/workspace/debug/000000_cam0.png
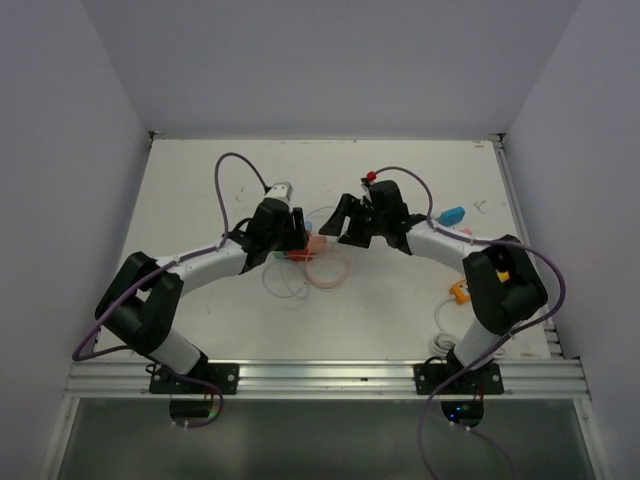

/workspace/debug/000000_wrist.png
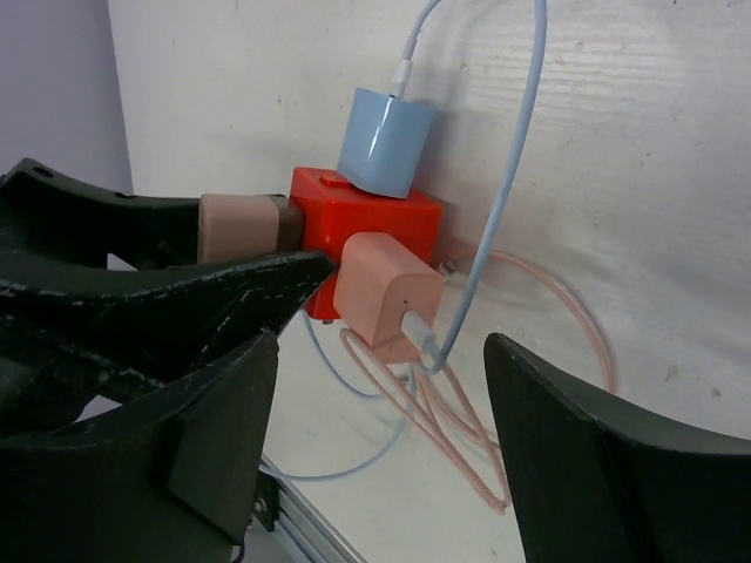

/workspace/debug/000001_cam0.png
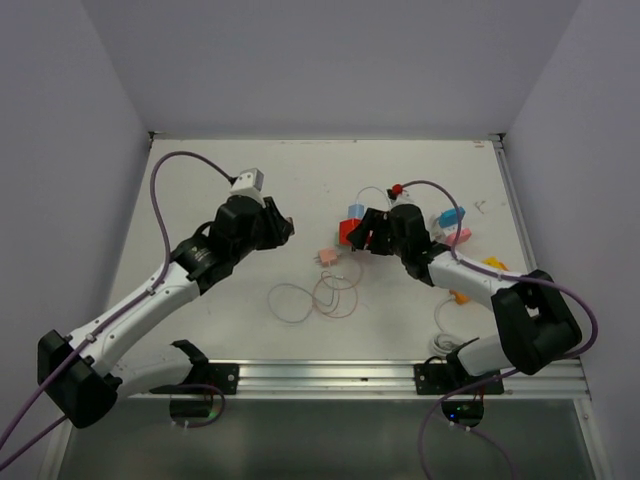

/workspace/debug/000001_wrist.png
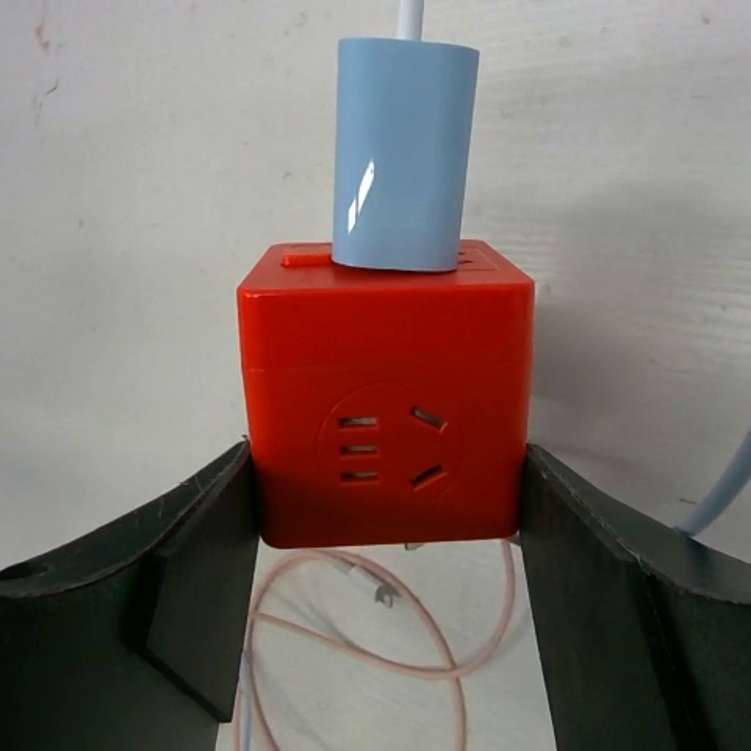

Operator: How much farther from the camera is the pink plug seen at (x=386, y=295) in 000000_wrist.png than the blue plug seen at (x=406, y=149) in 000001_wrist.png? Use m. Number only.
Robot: 0.056
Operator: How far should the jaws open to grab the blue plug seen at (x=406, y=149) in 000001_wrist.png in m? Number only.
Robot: 0.026
